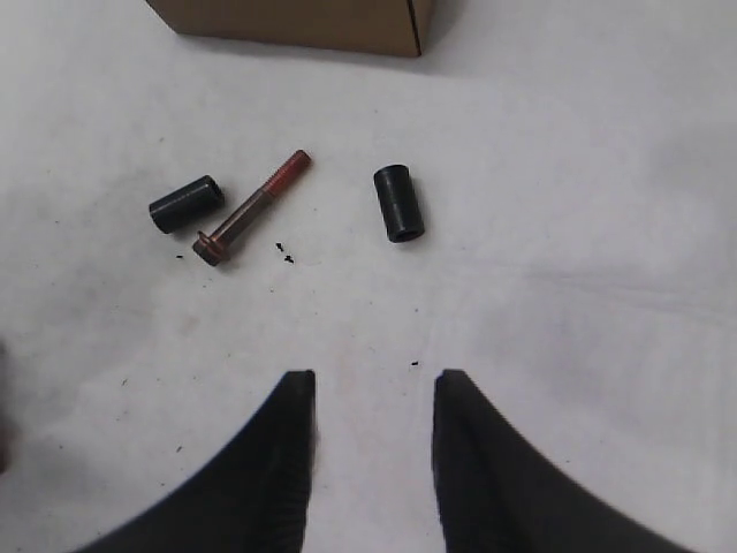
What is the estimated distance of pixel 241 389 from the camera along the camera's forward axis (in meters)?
0.268

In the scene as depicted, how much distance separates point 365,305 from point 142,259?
0.121 meters

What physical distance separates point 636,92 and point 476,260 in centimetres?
11.1

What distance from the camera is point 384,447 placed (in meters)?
0.250

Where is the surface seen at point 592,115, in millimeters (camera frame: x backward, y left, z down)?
(-272, -104, -65)

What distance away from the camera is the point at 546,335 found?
250mm

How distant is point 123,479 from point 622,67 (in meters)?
0.308

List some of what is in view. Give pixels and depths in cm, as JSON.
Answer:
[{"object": "box", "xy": [287, 23], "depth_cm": 29.2}, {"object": "bolt", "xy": [251, 207], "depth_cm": 28.1}]

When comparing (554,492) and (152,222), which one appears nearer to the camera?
(554,492)

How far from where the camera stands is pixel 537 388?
24.5cm

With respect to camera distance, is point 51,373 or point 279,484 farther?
point 51,373

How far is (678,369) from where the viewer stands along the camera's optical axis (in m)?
0.237

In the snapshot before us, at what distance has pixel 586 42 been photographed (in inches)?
11.09

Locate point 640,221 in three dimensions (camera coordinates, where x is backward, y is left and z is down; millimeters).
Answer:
(-255, -119, -14)

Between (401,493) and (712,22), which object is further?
(712,22)

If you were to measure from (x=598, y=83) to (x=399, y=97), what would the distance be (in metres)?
0.097

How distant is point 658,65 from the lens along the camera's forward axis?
0.893 ft

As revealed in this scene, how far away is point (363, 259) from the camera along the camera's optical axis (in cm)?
27.3
